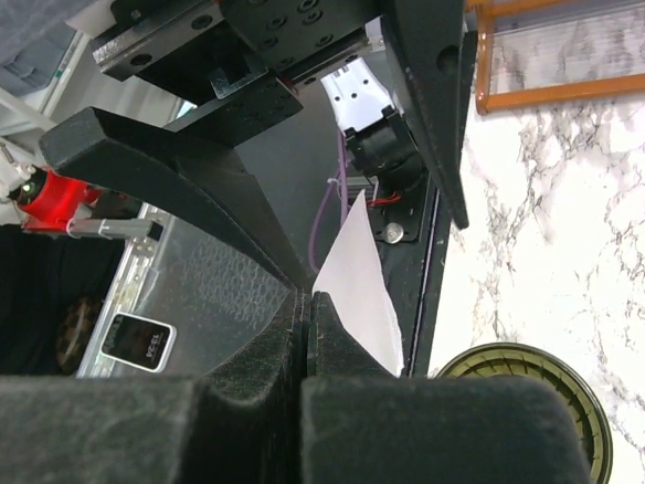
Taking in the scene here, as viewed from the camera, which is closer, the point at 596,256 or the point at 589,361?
the point at 589,361

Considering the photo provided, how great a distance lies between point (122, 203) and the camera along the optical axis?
0.917 meters

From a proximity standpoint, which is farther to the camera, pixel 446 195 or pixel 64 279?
pixel 64 279

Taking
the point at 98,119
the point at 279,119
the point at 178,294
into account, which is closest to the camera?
the point at 98,119

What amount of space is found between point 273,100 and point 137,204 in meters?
0.798

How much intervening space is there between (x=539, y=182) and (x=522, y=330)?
0.604ft

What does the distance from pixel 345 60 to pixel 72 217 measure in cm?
93.8

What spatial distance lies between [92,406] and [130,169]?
0.110m

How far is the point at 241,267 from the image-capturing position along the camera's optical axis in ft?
2.266

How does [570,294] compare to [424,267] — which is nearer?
[570,294]

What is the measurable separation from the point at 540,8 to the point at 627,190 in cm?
31.6

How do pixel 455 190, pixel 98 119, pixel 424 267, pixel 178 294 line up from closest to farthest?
pixel 98 119 < pixel 455 190 < pixel 424 267 < pixel 178 294

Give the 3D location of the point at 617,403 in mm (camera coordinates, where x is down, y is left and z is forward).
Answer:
(154, -281, 402)

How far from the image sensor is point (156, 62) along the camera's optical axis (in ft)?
0.454

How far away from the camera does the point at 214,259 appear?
726 millimetres

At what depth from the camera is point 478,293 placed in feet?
1.652

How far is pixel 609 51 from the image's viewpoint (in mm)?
545

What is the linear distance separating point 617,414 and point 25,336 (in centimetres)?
112.4

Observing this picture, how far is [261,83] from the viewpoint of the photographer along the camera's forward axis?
0.518 feet

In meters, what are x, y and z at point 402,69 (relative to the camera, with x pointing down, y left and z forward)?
(-0.053, -0.025, 0.132)

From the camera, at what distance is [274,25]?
12.5 cm

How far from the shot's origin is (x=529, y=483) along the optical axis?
0.091 ft

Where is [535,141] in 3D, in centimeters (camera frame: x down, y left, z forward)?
(-12.7, -27.1, 54.5)
